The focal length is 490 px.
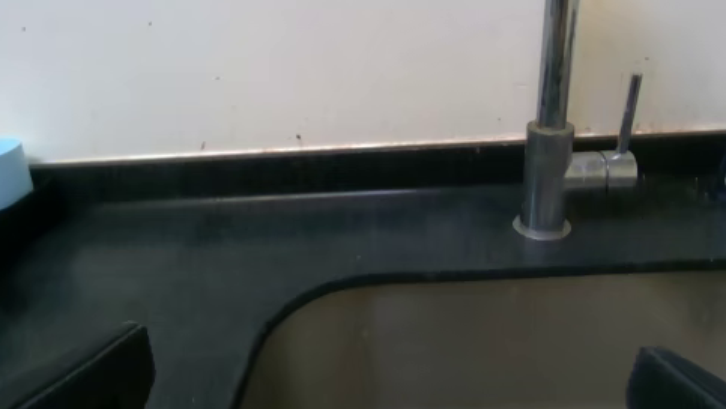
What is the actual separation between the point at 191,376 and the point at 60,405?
0.853 feet

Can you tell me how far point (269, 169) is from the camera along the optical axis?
50.9cm

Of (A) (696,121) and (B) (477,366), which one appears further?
(A) (696,121)

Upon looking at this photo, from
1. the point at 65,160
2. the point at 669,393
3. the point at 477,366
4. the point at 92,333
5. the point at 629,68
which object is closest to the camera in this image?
the point at 669,393

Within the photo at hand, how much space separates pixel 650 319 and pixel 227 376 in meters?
0.328

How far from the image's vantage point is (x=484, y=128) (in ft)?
1.609

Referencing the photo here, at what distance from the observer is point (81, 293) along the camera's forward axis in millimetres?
406

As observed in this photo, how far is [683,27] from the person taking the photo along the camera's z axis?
0.437 metres

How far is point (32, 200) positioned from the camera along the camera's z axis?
0.490 metres

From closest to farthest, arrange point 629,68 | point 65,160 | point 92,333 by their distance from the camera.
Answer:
point 92,333 < point 629,68 < point 65,160

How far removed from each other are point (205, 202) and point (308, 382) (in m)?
0.231

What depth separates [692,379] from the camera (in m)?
0.078

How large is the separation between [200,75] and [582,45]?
1.204ft

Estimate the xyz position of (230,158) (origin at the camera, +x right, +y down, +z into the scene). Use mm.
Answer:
(-134, -47, 508)

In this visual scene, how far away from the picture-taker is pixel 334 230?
45.3 cm

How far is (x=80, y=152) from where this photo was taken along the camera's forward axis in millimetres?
526

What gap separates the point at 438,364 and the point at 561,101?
0.784ft

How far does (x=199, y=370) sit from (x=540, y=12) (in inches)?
15.90

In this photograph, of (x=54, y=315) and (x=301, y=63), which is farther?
(x=301, y=63)

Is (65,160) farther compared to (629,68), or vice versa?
(65,160)

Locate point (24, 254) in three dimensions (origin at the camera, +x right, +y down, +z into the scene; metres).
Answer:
(-0.309, 0.046, 0.468)

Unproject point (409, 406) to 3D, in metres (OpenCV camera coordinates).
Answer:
(0.042, 0.179, 0.439)

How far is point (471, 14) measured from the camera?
0.441 meters
